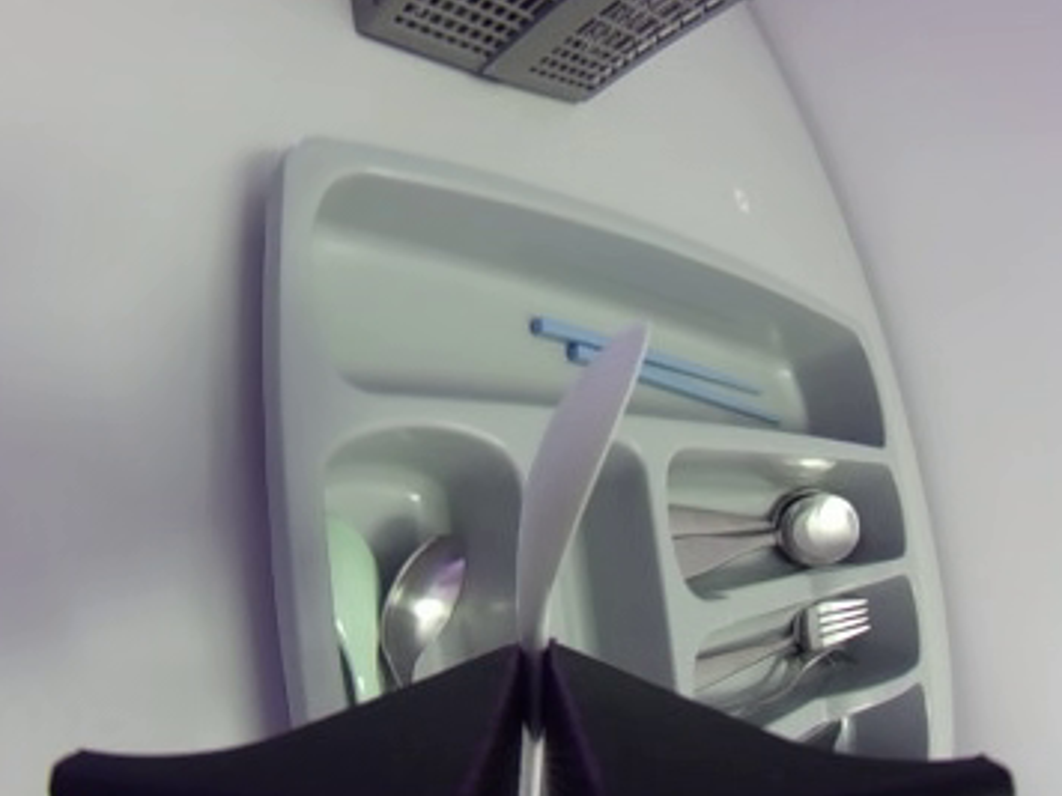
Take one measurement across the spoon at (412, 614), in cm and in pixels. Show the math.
Real span ≈ 4.0 cm
Endpoints: (385, 660), (456, 542)
Span in the image = √((456 - 385)² + (660 - 542)²) = 138 px
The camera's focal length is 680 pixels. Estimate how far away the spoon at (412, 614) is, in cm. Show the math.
Depth = focal length · real span / span in the image = 680 · 4.0 / 138 = 19.7 cm
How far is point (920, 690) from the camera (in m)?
0.35
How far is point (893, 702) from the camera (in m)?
0.36
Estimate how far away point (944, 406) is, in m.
0.60
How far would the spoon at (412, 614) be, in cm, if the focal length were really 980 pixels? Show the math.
Depth = focal length · real span / span in the image = 980 · 4.0 / 138 = 28.4 cm
